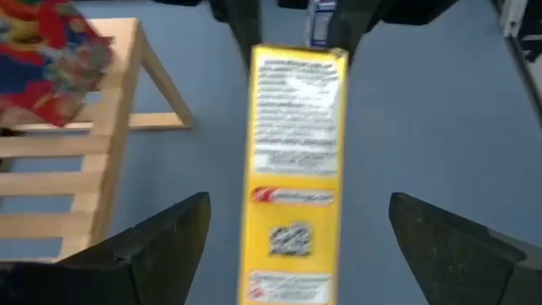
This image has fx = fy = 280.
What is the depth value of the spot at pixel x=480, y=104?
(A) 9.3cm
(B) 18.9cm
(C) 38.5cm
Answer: C
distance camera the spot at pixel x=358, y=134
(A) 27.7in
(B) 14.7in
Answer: B
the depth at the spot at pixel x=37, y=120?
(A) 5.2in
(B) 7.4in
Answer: B
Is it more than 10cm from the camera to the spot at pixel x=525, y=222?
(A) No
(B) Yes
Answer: B
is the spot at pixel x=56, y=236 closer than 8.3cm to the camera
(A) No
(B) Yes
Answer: A
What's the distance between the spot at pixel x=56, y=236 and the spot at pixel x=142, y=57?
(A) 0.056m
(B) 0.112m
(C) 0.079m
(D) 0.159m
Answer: D
